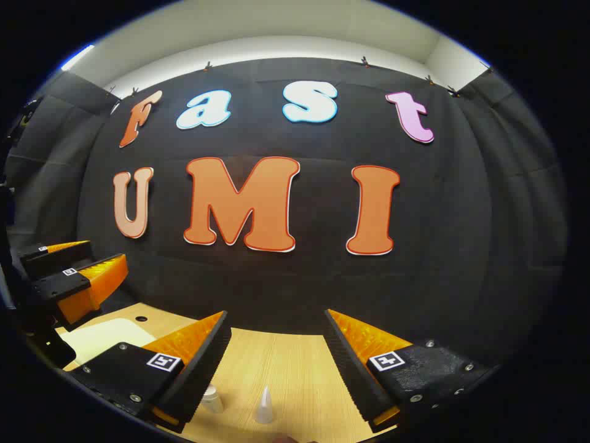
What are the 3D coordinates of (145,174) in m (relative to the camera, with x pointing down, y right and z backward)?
(-0.204, -0.505, -0.551)

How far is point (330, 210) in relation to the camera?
0.552 meters

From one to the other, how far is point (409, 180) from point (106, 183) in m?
1.107

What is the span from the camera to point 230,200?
1.784ft

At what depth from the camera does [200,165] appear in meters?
0.547

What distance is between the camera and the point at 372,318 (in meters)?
0.573

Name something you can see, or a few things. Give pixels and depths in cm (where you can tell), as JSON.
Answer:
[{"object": "suitcase", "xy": [106, 335]}, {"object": "small white bottle", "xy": [212, 400]}, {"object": "table", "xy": [284, 369], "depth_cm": 43.7}, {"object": "white cone-tipped product", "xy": [264, 405]}]

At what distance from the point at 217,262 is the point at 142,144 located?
0.593 meters

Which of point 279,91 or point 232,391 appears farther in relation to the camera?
point 279,91

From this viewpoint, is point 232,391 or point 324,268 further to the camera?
point 324,268

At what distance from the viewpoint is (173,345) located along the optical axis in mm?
72

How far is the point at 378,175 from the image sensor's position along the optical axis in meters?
0.560

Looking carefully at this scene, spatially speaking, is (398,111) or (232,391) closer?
(232,391)

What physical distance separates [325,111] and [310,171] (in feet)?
0.817

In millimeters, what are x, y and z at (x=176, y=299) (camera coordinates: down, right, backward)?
(301, -410, -569)

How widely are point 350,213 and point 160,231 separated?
59.5 cm

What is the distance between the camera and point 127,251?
56.6 centimetres

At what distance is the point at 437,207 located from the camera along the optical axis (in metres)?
0.572
